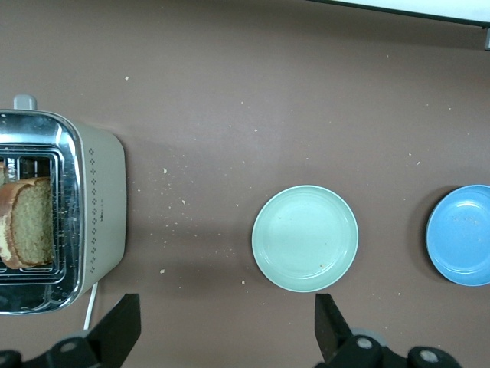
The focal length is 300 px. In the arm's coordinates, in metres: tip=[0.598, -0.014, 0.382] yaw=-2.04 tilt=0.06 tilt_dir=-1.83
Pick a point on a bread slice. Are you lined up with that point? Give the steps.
Bread slice: pixel (26, 202)
Spot straight below the gripper: (229, 205)
Offset right in the picture ≈ -0.230 m
Offset up in the picture ≈ 0.036 m
Picture right, in the arm's axes = (cos(yaw), sin(yaw)) = (cos(-2.04), sin(-2.04)) = (-0.452, -0.892)
Picture up, in the arm's axes = (-sin(yaw), cos(yaw)) = (0.892, -0.452)
Move = offset right * picture right + offset up * picture up = -0.230 * (-0.452, -0.892) + 0.036 * (0.892, -0.452) = (0.136, 0.189) m
Target = tip + move = (0.598, -0.014) + (0.136, 0.189) = (0.734, 0.175) m
Distance to move = sqrt(0.136^2 + 0.189^2) = 0.233 m
Lined up (within 0.02 m)? 0.233 >= 0.02, so no
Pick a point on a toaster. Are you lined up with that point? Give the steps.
Toaster: pixel (80, 156)
Spot straight below the gripper: (229, 205)
Offset right in the picture ≈ -0.180 m
Offset up in the picture ≈ 0.088 m
Picture right, in the arm's axes = (cos(yaw), sin(yaw)) = (cos(-2.04), sin(-2.04)) = (-0.452, -0.892)
Picture up, in the arm's axes = (-sin(yaw), cos(yaw)) = (0.892, -0.452)
Move = offset right * picture right + offset up * picture up = -0.180 * (-0.452, -0.892) + 0.088 * (0.892, -0.452) = (0.160, 0.121) m
Target = tip + move = (0.598, -0.014) + (0.160, 0.121) = (0.758, 0.107) m
Distance to move = sqrt(0.160^2 + 0.121^2) = 0.201 m
Lined up (within 0.02 m)? 0.201 >= 0.02, so no
